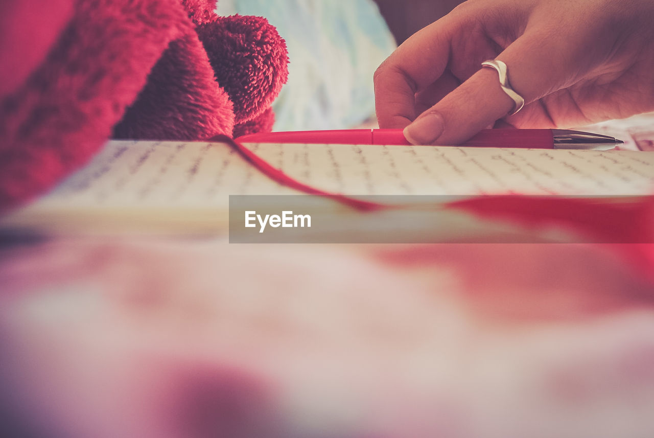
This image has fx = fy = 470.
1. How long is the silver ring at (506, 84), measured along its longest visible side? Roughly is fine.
~2 centimeters
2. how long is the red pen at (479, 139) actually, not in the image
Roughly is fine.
~13 centimeters
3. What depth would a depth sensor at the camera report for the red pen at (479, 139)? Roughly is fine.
~15 centimeters
